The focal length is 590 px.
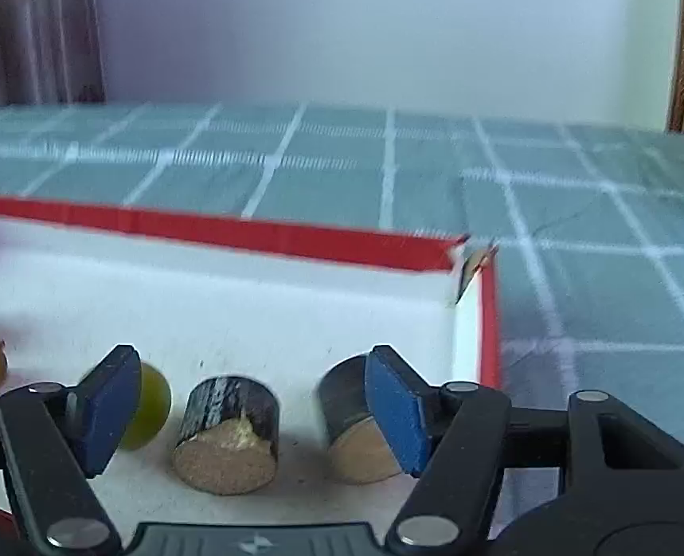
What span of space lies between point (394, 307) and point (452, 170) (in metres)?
0.202

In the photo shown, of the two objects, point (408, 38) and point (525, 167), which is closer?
point (525, 167)

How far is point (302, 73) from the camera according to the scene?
110.5 centimetres

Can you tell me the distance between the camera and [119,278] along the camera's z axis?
0.989 feet

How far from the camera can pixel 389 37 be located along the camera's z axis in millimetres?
1016

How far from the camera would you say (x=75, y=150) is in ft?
1.576

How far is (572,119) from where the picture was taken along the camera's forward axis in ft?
3.180

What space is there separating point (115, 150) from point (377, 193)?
0.233m

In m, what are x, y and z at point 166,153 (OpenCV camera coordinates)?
(-0.144, -0.102, 0.469)

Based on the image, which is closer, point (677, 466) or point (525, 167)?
point (677, 466)

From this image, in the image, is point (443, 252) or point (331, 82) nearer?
point (443, 252)

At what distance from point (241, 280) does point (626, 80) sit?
2.856 feet

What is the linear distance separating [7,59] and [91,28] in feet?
0.742

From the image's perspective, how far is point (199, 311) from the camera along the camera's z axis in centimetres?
28.1

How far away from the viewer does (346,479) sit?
0.652 ft

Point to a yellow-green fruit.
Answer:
[148, 405]

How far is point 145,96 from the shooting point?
49.19 inches

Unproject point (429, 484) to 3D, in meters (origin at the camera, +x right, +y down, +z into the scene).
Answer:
(0.011, 0.026, 0.071)
